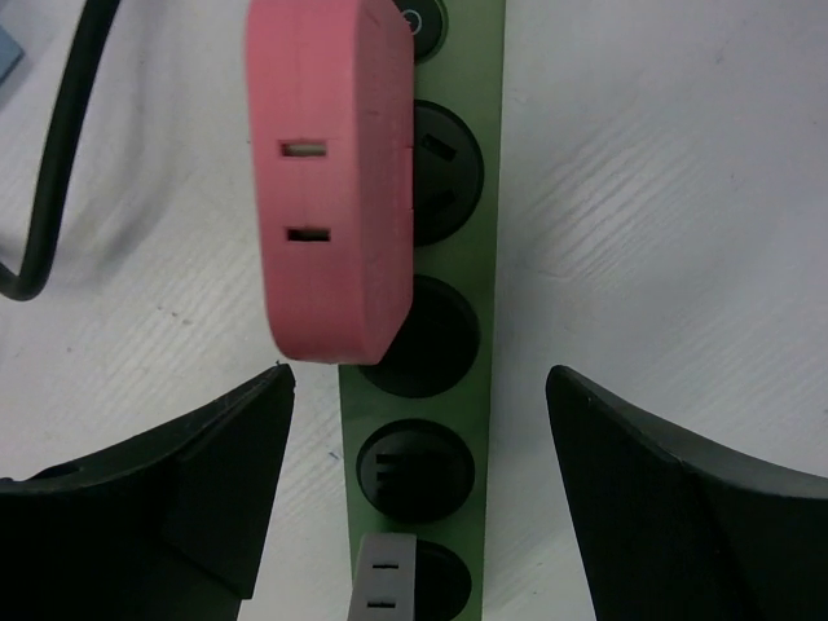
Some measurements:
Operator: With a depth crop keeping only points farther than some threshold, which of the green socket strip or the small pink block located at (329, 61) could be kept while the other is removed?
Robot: the green socket strip
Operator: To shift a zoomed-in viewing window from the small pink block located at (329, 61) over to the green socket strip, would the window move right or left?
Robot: right
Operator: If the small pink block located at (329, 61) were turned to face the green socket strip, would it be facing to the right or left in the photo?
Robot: right
